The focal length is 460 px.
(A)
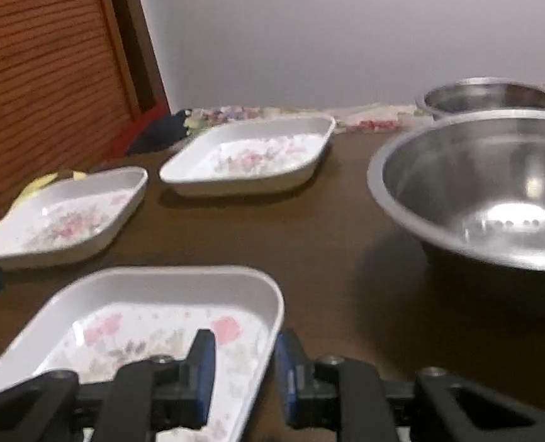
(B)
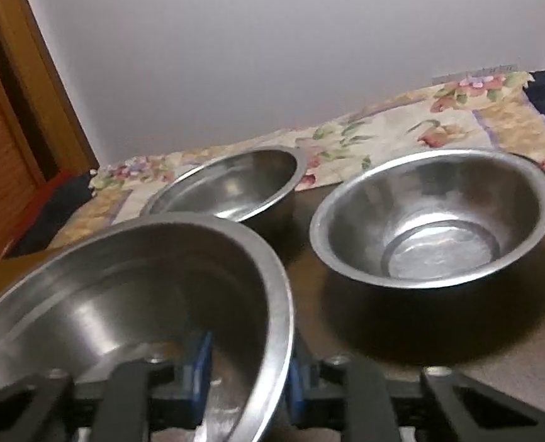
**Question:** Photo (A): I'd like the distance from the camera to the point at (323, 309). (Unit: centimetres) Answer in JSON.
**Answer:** {"estimate_cm": 23.9}

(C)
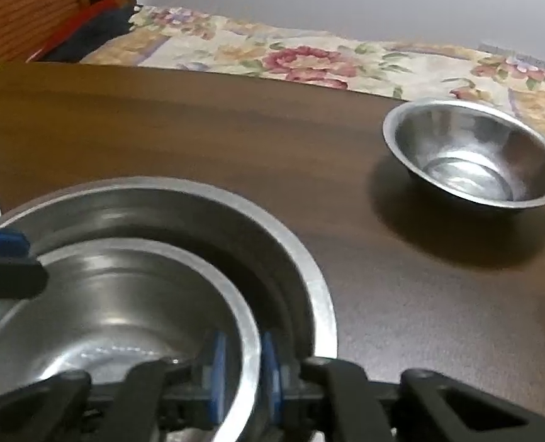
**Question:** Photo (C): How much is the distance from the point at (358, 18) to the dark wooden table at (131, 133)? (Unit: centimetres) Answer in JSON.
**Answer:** {"estimate_cm": 196.2}

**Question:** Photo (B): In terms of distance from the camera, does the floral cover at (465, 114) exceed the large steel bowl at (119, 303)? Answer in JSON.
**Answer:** {"estimate": true}

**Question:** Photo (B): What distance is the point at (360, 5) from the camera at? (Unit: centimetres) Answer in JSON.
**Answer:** {"estimate_cm": 188.5}

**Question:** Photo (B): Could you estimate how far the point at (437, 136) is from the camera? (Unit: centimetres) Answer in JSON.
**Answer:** {"estimate_cm": 107.1}

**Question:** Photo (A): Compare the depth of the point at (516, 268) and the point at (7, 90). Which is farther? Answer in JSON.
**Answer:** {"estimate": "point at (7, 90)"}

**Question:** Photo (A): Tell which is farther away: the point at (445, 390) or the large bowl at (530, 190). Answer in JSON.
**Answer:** {"estimate": "large bowl at (530, 190)"}

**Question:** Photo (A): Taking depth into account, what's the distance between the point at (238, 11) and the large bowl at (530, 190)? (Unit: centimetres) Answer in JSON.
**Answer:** {"estimate_cm": 217.3}

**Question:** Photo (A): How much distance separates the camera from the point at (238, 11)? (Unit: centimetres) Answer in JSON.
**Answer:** {"estimate_cm": 215.6}

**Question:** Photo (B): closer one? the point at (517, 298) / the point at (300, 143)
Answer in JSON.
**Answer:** {"estimate": "point at (517, 298)"}

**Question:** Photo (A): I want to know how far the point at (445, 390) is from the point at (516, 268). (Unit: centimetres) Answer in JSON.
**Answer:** {"estimate_cm": 9.2}

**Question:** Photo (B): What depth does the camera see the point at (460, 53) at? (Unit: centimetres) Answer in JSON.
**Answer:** {"estimate_cm": 190.7}

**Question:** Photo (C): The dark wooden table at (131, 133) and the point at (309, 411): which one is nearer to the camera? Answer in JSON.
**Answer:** {"estimate": "point at (309, 411)"}

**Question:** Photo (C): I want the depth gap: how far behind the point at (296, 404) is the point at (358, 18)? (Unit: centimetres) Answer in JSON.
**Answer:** {"estimate_cm": 194.9}

